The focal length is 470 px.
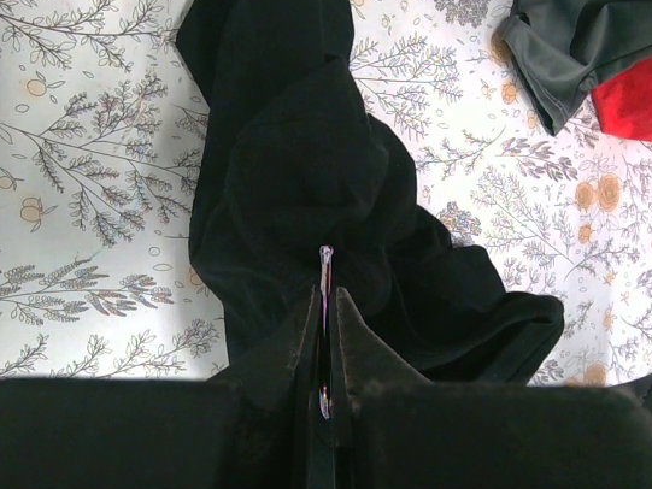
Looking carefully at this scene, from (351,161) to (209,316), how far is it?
6.38 inches

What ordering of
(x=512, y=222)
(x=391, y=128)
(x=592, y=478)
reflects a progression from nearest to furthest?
1. (x=592, y=478)
2. (x=391, y=128)
3. (x=512, y=222)

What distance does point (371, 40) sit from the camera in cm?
34.9

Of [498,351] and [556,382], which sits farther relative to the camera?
[556,382]

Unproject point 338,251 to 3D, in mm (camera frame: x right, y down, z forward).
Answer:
(5, 3, 194)

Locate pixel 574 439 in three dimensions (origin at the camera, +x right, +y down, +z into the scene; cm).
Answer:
(1.7, 1.3, 3.2)

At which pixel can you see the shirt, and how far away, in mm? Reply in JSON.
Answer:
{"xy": [292, 149], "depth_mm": 197}

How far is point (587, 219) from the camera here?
47.9 cm

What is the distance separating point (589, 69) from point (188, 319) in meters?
0.426

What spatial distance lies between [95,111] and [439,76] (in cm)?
25.9

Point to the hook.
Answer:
(326, 269)

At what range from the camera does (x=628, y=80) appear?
0.447 m

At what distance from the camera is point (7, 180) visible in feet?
0.837

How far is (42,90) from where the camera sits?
0.850 ft

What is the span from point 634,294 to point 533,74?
293 millimetres

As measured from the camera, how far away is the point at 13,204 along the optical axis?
257 millimetres

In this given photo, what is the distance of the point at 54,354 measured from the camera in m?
0.272

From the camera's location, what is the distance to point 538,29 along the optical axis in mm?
398
